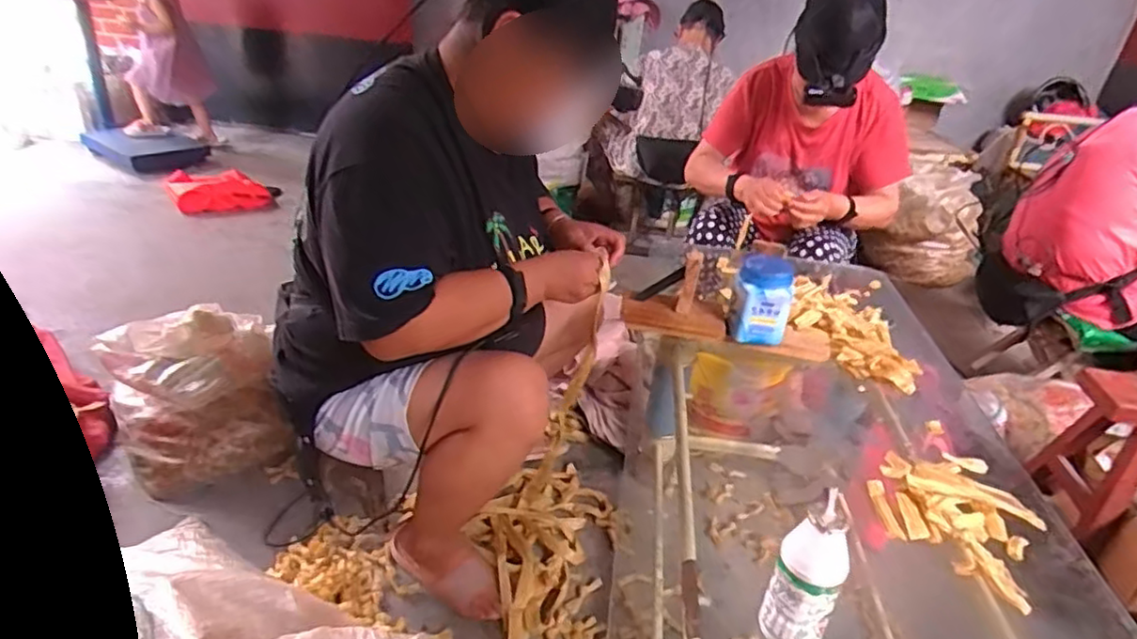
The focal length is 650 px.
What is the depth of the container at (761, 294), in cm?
99.8
